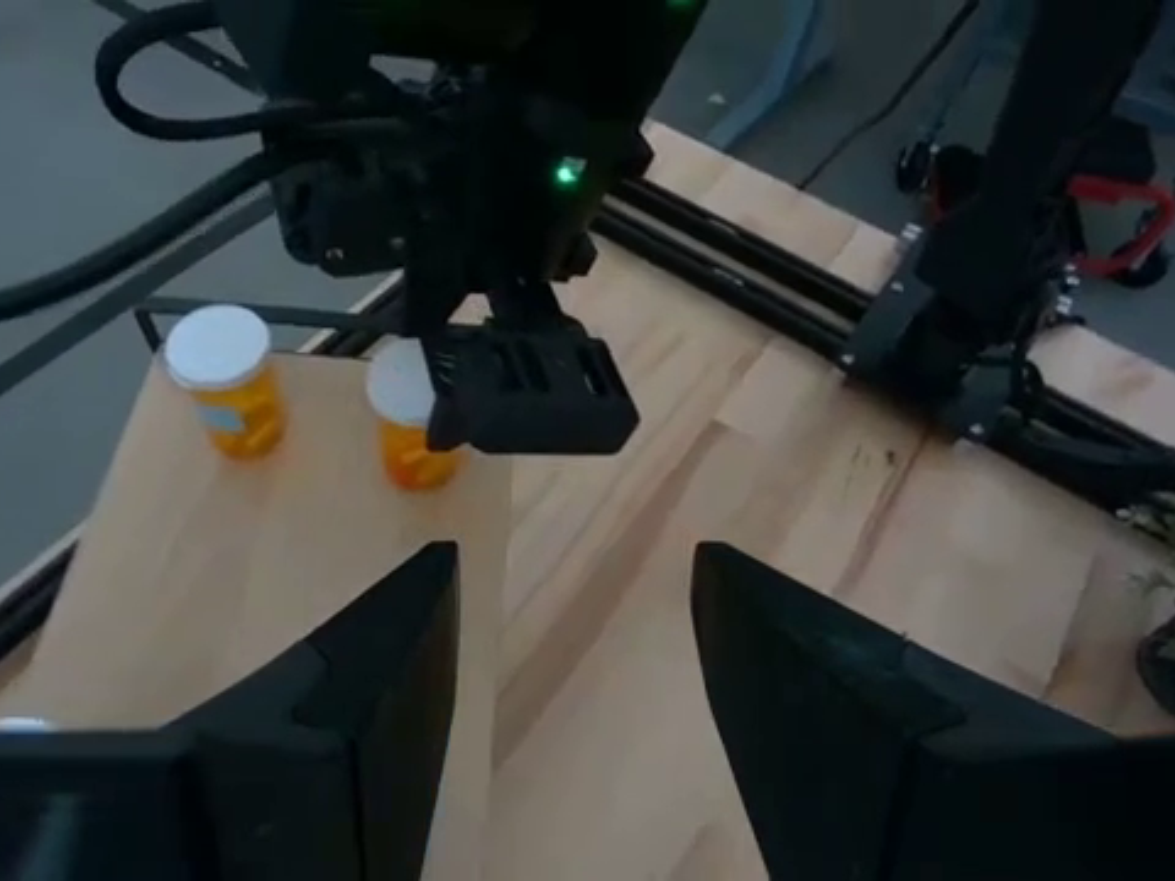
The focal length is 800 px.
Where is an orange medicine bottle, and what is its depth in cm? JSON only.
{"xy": [219, 341], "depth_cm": 34.8}
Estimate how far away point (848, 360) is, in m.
0.63
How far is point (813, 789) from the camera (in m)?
0.07
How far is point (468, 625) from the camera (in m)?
0.35
